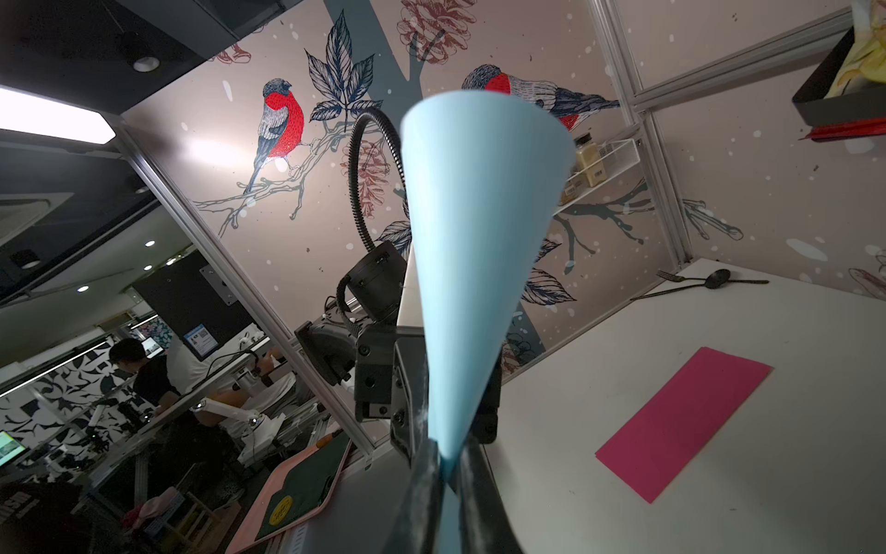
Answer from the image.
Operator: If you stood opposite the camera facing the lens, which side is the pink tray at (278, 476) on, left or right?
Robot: Right
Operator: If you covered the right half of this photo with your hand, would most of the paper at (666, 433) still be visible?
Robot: No
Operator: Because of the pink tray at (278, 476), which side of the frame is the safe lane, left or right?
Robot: Right
